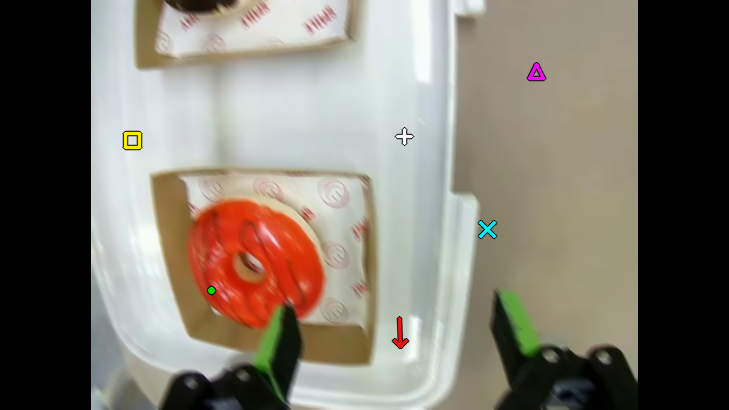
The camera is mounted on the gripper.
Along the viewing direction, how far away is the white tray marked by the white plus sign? 20.5 centimetres
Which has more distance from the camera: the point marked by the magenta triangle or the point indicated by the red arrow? the point indicated by the red arrow
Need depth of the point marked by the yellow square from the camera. 22.7 centimetres
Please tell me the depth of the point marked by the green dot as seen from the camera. 21.7 centimetres
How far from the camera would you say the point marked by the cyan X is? 22.2 centimetres
